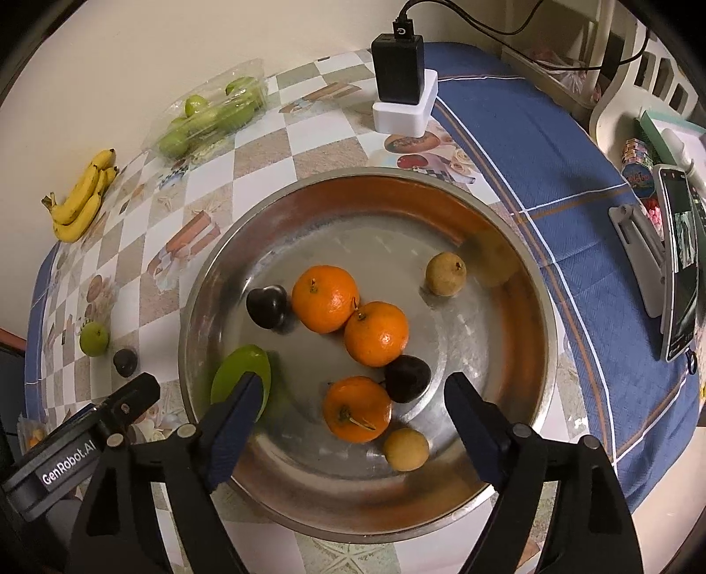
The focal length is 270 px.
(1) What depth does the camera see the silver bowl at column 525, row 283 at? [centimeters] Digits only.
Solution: 13.1
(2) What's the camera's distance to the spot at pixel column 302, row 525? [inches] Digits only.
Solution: 4.3
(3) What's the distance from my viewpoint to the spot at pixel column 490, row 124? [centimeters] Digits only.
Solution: 20.6
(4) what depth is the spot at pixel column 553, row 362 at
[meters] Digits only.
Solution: 0.111
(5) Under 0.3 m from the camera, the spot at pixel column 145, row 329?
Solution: Yes
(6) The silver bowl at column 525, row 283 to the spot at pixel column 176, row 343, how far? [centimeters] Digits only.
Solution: 25.9
